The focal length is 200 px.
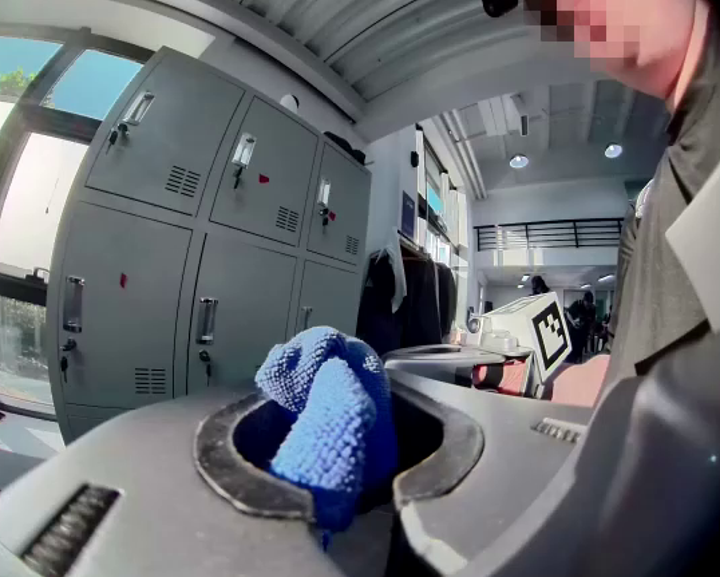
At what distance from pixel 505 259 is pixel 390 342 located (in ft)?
19.131

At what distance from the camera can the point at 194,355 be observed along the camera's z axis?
1.191 ft

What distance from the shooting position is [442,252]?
424.8 centimetres

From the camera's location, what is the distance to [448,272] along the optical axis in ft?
6.141

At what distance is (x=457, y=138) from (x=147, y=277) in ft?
17.751

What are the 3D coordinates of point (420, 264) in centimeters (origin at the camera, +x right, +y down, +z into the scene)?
(47.0, -18.1, 153.4)

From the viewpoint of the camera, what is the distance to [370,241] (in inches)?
61.62

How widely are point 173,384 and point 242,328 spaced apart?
0.709 feet

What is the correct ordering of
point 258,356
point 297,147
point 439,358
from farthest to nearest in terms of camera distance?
point 297,147 > point 258,356 > point 439,358

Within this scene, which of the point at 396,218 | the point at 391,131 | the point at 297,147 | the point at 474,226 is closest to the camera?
the point at 297,147

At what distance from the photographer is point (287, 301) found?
0.561 m

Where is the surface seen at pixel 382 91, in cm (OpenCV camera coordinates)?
(22.7, -154.9, 119.6)

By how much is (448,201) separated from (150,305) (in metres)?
5.643

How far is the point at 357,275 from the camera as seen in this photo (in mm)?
811

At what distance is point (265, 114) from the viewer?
0.437 meters

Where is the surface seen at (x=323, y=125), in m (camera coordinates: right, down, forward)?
(-0.230, -1.142, 1.140)

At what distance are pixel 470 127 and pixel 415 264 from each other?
4.335m

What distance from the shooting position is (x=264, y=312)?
50.6 cm

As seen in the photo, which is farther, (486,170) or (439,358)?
(486,170)

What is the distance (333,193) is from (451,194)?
17.954 feet

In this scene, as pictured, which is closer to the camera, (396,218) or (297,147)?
(297,147)

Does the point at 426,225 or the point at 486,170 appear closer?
the point at 426,225

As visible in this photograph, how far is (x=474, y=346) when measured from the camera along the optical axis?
20.6 centimetres
